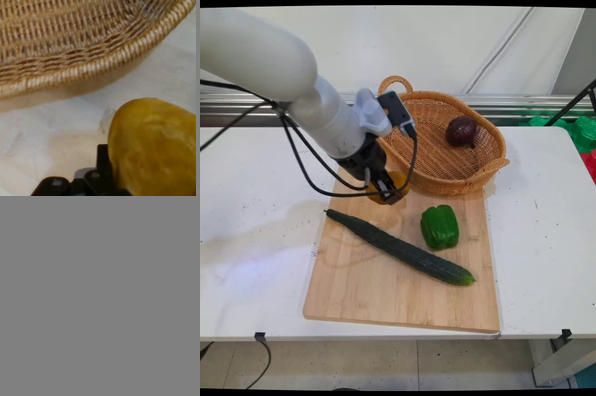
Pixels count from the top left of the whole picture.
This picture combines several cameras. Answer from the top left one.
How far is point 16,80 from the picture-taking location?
0.21 metres

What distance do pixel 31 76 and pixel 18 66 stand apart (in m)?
0.08

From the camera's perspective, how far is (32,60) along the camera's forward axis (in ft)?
0.93

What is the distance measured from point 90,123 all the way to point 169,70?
3.02 inches

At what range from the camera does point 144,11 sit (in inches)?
10.89

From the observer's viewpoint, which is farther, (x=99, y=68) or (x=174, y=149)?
(x=99, y=68)

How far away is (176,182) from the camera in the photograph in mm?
146

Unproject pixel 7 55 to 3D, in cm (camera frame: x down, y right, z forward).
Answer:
(-3.8, -7.9, 28.9)

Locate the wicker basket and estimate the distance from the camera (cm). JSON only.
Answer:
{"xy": [79, 71], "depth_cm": 20.5}

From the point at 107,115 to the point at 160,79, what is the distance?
0.05 metres

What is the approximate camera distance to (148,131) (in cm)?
15.1

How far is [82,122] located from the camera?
0.27 m

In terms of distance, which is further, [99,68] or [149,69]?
[149,69]

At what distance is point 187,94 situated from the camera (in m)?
0.26

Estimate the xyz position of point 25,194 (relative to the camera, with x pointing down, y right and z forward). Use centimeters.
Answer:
(7.8, -5.8, 26.6)

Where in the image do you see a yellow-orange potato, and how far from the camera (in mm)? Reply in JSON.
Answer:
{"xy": [157, 153], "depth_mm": 148}

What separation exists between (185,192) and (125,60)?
0.298ft

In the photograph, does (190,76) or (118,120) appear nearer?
(118,120)

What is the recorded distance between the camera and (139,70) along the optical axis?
272mm
